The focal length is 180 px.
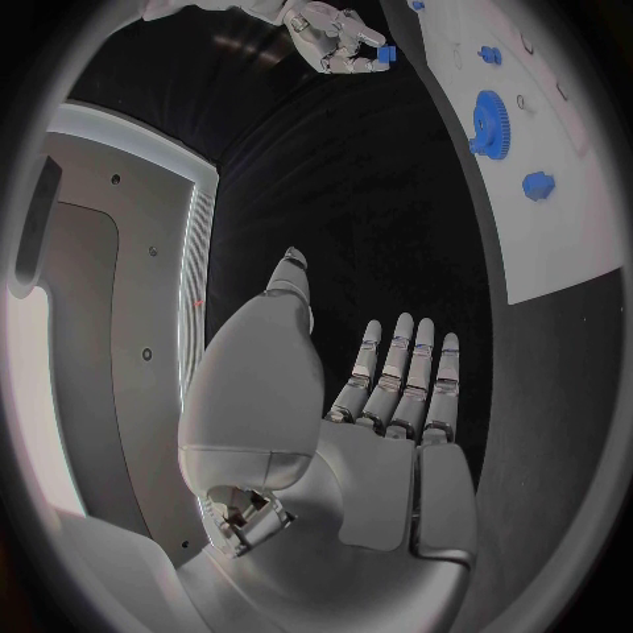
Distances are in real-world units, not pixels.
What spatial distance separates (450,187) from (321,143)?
643 millimetres

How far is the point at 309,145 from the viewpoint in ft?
2.605

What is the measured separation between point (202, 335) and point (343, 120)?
4.981 feet

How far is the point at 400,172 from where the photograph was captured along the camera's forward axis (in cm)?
53.7

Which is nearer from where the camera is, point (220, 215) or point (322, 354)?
point (322, 354)

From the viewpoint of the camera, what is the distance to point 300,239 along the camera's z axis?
77.6 cm

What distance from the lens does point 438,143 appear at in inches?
17.77

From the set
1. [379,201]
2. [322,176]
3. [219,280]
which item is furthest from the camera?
[219,280]

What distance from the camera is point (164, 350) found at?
3.366 ft

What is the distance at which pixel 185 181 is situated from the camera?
115.8 cm

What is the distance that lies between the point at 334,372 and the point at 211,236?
4.674 ft

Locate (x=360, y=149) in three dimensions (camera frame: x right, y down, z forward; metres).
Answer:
(0.177, -0.576, 0.631)

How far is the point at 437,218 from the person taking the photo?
46.7cm

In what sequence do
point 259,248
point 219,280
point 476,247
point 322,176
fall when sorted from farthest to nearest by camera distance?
1. point 219,280
2. point 259,248
3. point 322,176
4. point 476,247

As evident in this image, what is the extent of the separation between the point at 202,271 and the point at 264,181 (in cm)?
81.0

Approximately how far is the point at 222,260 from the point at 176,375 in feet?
2.607

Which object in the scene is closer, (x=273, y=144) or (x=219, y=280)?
(x=273, y=144)

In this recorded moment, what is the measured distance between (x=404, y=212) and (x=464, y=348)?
397mm

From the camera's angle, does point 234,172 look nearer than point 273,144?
No

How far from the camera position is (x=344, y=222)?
25.79 inches

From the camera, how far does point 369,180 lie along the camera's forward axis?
603 mm

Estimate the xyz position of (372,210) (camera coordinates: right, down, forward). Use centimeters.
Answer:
(19.4, -31.3, 59.4)

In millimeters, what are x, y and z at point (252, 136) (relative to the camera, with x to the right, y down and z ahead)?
(-559, -1211, 1147)
